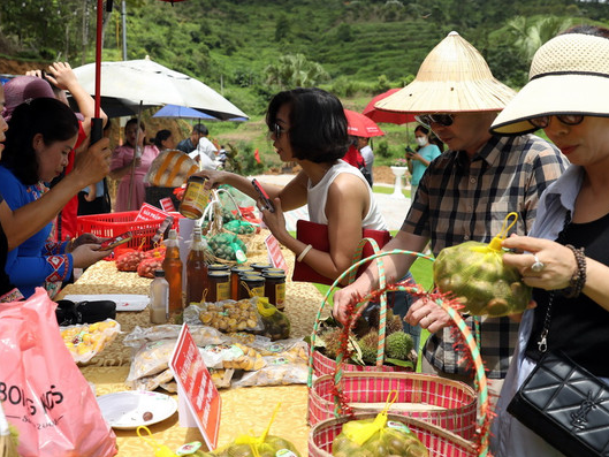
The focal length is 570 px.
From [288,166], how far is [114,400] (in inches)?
877

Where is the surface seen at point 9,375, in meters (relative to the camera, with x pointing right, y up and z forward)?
(-0.68, -0.34, 1.31)

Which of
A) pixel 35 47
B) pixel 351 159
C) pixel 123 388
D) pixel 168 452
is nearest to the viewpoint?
pixel 168 452

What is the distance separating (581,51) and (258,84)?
186ft

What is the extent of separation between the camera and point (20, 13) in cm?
1413

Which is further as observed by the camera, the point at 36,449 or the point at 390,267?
the point at 390,267

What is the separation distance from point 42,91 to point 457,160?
2312 millimetres

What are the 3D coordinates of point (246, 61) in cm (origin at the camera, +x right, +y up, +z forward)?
(-672, 1944, 6583)

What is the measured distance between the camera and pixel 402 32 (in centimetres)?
7638

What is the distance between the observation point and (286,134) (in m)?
2.74

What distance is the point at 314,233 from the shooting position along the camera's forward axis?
2.72 metres

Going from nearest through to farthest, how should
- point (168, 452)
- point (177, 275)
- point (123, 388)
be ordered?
1. point (168, 452)
2. point (123, 388)
3. point (177, 275)

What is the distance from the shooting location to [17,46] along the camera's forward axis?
56.1ft

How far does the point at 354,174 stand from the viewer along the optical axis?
8.84 feet

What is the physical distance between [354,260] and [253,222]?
3.04 m

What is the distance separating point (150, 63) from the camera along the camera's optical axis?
5.66m

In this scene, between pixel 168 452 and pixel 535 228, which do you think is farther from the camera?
pixel 535 228

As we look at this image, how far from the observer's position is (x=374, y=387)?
1.77 meters

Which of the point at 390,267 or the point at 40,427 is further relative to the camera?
the point at 390,267

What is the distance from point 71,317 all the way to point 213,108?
324cm

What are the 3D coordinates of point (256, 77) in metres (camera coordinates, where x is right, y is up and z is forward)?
(-5.01, 15.57, 58.40)

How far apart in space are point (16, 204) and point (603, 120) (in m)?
2.17

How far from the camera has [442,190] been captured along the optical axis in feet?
7.32
